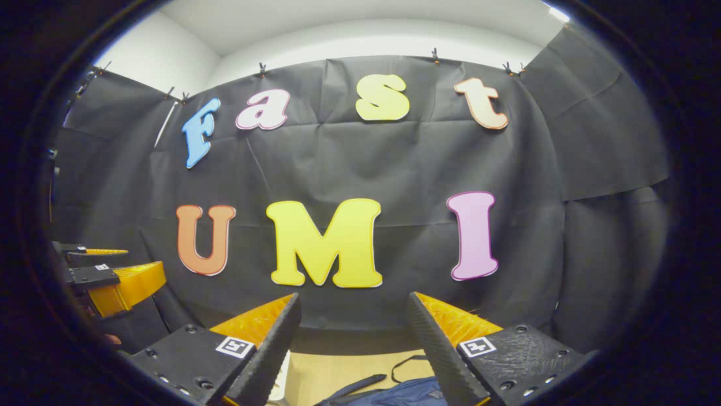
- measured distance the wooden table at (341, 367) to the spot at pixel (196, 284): 65.9 centimetres
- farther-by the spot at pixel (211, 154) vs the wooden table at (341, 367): 15.4 centimetres
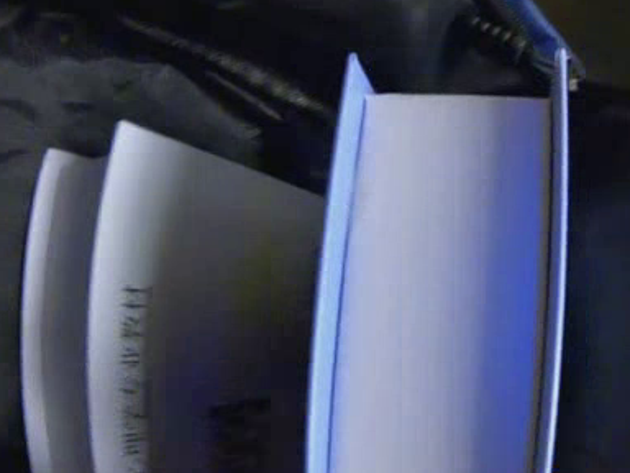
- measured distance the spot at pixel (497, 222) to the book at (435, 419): 4.4 centimetres
